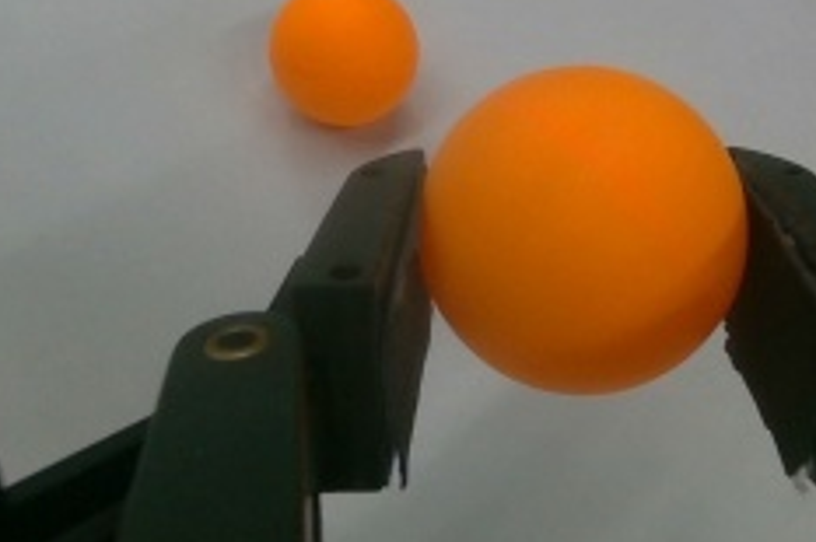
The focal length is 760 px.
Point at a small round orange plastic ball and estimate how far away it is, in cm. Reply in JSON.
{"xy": [586, 211], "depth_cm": 7.1}
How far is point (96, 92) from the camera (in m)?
0.205
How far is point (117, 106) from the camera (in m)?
0.205
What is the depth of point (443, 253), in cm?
8.5
